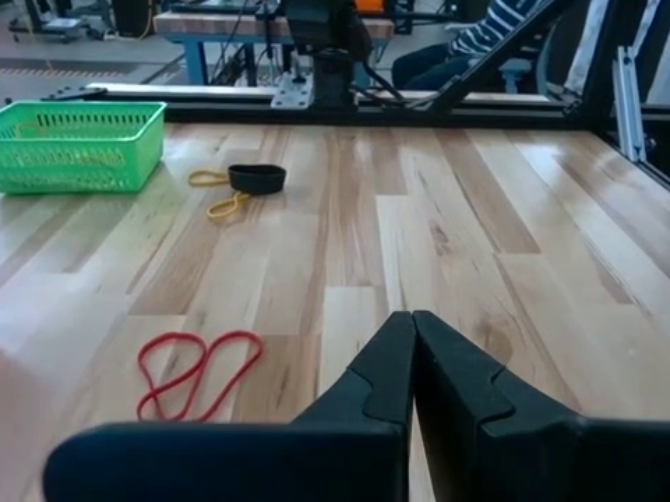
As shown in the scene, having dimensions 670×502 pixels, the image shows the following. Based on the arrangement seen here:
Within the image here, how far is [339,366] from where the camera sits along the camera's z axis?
0.263 m

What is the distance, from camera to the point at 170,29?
1521mm

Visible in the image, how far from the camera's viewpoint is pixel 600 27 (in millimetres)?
540

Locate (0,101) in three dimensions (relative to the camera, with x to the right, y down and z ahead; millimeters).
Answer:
(-2399, -1082, 3464)

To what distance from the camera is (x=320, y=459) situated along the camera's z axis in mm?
35

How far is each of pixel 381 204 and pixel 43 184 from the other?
30.9 cm

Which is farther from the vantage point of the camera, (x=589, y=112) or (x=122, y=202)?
(x=589, y=112)

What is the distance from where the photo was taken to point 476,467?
0.194 ft

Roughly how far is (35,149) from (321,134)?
0.995 ft

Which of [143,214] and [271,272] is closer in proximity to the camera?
[271,272]

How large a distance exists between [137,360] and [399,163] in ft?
1.124

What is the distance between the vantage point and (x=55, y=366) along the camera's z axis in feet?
0.876

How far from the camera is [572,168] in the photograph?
1.626ft

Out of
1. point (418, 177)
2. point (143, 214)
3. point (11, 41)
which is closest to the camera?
point (143, 214)

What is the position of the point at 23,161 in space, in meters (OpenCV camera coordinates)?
(-0.270, -0.078, 0.416)

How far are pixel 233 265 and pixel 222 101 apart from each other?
397mm

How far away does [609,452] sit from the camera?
34mm

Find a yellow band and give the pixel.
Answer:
(225, 208)
